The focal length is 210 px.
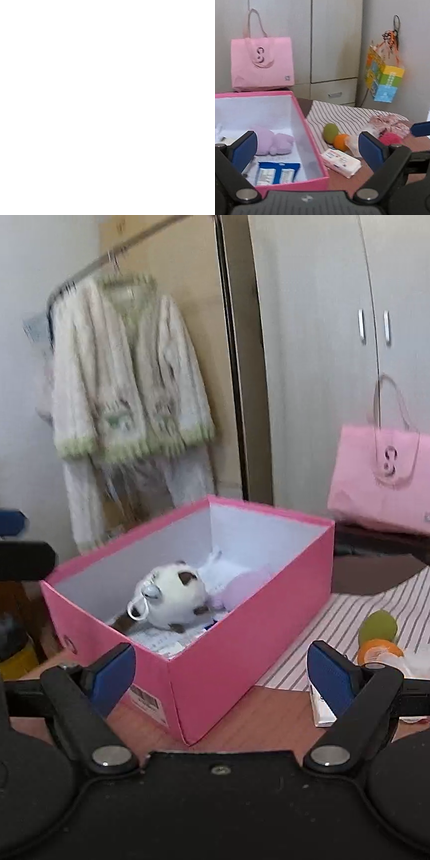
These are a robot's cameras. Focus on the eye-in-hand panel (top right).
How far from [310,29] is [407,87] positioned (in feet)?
2.019

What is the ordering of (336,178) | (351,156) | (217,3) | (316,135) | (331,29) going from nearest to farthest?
(336,178) < (351,156) < (316,135) < (217,3) < (331,29)

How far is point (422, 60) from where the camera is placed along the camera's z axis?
816 mm

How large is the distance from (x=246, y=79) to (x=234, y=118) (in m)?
0.519

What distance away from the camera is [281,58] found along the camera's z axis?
3.249ft

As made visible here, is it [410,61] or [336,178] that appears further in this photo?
[410,61]

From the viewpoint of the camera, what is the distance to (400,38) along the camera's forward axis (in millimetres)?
937

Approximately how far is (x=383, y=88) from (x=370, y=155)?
2.905ft

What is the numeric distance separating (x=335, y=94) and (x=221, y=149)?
129.1 cm

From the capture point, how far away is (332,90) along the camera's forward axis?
1.350 m

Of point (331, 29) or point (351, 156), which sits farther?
point (331, 29)

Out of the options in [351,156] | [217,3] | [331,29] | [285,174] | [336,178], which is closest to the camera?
[285,174]

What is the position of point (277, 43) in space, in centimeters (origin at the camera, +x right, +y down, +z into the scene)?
(-22.2, -32.3, 98.3)

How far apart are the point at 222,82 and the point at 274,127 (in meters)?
0.695

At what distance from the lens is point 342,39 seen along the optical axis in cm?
121.1

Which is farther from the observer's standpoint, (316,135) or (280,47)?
(280,47)

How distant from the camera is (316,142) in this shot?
49.4cm

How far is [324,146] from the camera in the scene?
483 mm

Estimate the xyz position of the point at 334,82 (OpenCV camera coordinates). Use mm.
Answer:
(78, -164, 1325)

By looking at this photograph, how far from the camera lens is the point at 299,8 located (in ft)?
3.368

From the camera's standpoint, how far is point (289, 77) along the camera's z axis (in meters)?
1.007

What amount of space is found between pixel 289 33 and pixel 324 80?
0.379 m

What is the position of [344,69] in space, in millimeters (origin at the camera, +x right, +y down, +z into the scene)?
(143, -247, 1313)
